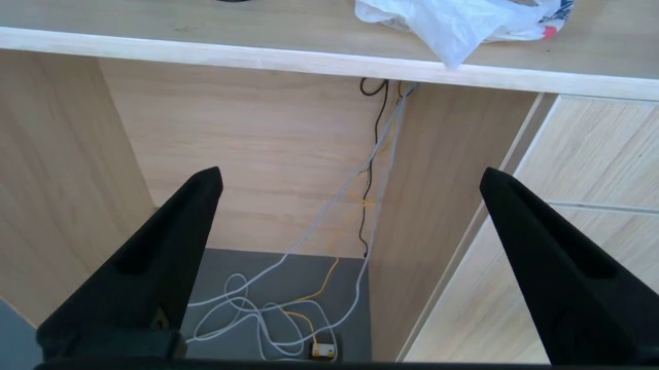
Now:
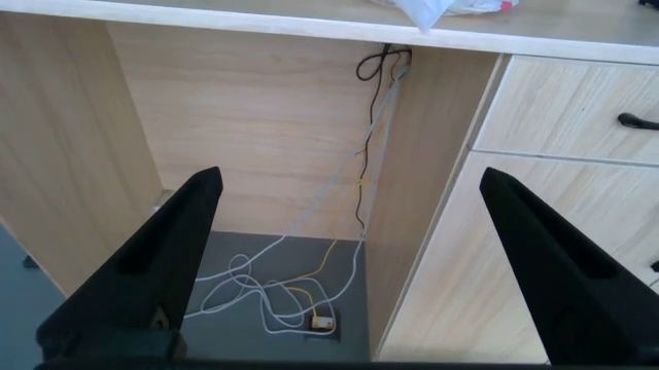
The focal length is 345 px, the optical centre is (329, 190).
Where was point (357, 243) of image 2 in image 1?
[362, 264]
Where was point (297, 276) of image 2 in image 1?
[297, 299]
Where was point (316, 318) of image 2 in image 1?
[317, 345]
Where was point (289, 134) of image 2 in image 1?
[288, 151]
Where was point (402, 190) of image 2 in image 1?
[411, 219]
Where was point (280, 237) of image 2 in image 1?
[281, 256]
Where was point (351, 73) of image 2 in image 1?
[355, 87]
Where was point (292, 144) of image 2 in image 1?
[292, 161]
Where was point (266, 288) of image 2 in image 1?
[263, 312]
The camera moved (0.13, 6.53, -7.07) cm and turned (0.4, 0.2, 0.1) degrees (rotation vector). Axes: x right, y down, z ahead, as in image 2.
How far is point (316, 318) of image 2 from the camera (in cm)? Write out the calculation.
In image 1: (317, 345)
Lens distortion: small
Corrected for the turn = (317, 345) rotated by (-0.4, -0.2, -0.1) degrees = (316, 348)
Shift in y = 348 - 318 = 30 px
Pixels from centre = 348 - 190 = 158 px
Depth = (focal length * move down - pixels from centre * move ahead) / shift = (345 * 6.53 - 158 * (-7.07)) / 30 = (2252.85 - (-1117.06)) / 30 = 3369.91 / 30 = 112.3 cm
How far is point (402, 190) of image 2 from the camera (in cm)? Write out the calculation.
In image 1: (411, 219)
Lens distortion: small
Corrected for the turn = (411, 219) rotated by (-0.4, -0.2, -0.1) degrees = (410, 221)
Shift in y = 221 - 190 = 31 px
Pixels from centre = 221 - 190 = 31 px
Depth = (focal length * move down - pixels from centre * move ahead) / shift = (345 * 6.53 - 31 * (-7.07)) / 31 = (2252.85 - (-219.17)) / 31 = 2472.02 / 31 = 79.7 cm
